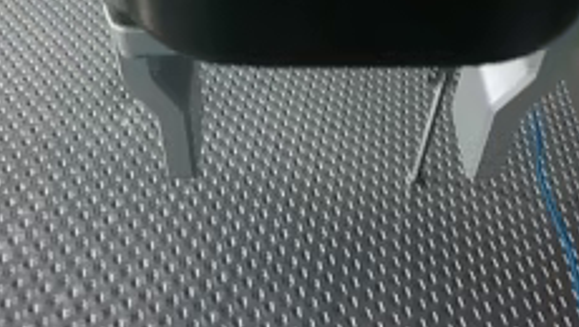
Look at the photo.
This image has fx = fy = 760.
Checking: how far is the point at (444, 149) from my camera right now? 75.6 centimeters from the camera.
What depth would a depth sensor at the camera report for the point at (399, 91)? It's 83.7 centimeters away.
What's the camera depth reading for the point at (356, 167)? Its depth is about 71.1 centimeters.
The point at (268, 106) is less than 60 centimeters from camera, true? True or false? false
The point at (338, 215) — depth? Roughly 65.6 centimeters.
